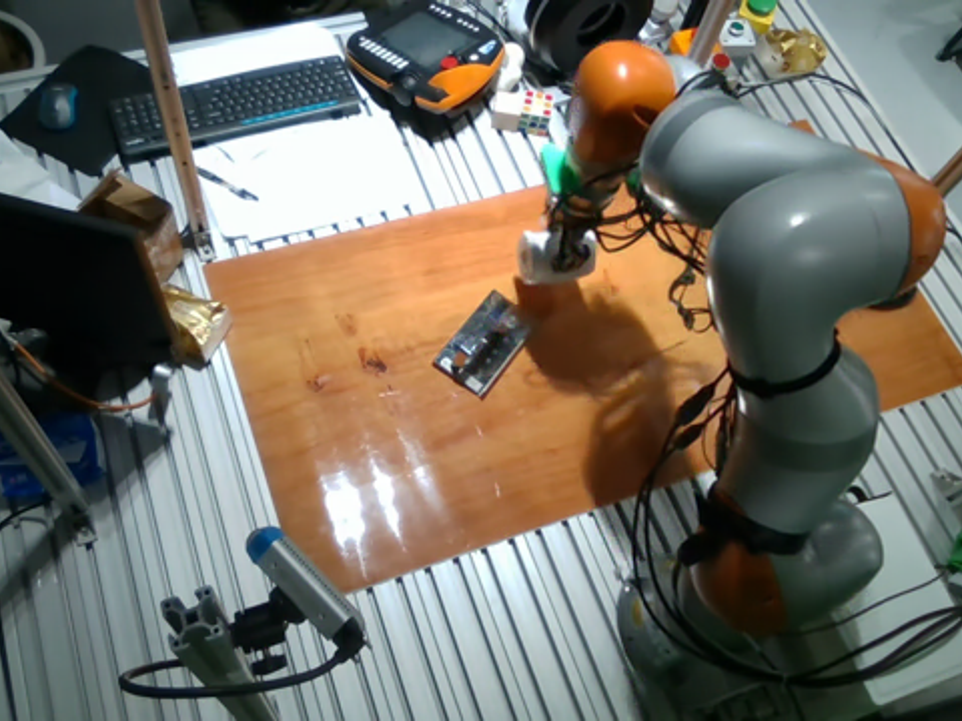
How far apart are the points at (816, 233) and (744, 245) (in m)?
0.058
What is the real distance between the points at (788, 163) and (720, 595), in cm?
45.0
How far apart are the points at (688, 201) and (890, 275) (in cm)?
22.2
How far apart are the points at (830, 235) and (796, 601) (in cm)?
40.3
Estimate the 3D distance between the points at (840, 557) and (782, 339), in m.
0.309
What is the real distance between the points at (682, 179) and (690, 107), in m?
0.087
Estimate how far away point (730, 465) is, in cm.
95.8
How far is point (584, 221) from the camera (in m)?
1.324
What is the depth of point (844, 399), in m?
0.851
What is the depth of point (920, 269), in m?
0.807
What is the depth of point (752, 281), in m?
0.784
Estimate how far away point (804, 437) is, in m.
0.872
